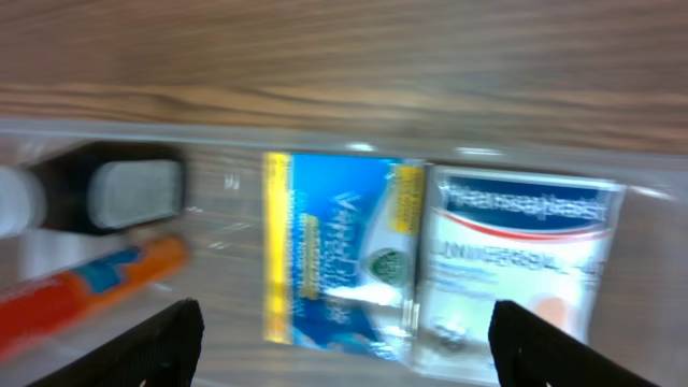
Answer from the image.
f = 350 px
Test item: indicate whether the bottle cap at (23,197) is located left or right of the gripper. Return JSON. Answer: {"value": "left"}
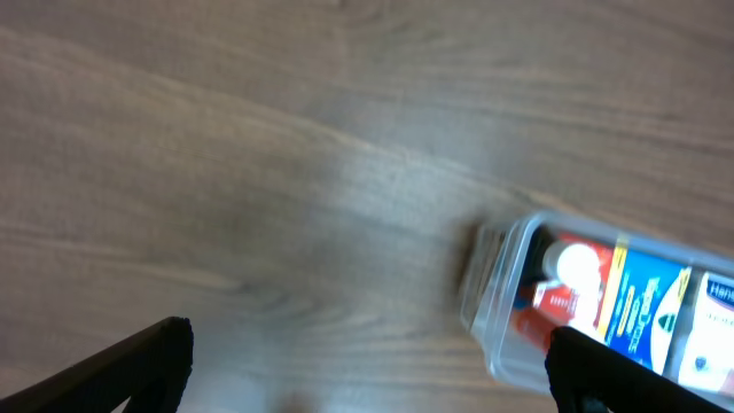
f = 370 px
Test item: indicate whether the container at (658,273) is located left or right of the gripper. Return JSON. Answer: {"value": "right"}
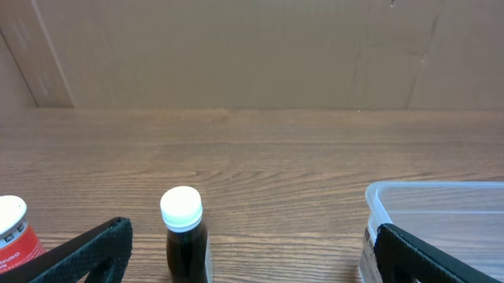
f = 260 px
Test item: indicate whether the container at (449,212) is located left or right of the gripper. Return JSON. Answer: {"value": "right"}
